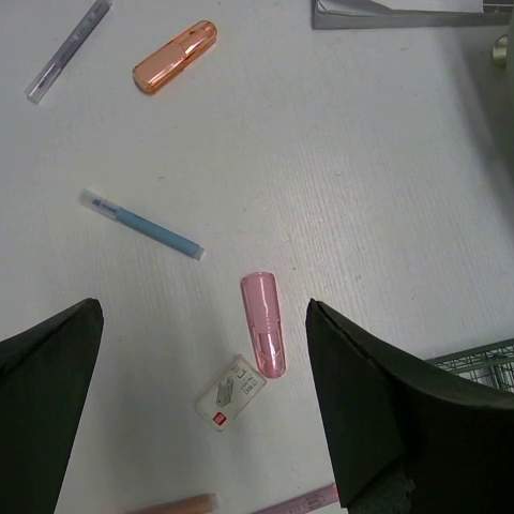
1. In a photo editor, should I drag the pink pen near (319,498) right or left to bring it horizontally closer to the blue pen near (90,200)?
left
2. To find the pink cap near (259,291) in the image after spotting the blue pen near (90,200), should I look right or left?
right
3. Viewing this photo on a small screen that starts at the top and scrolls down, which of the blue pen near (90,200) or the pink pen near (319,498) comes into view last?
the pink pen
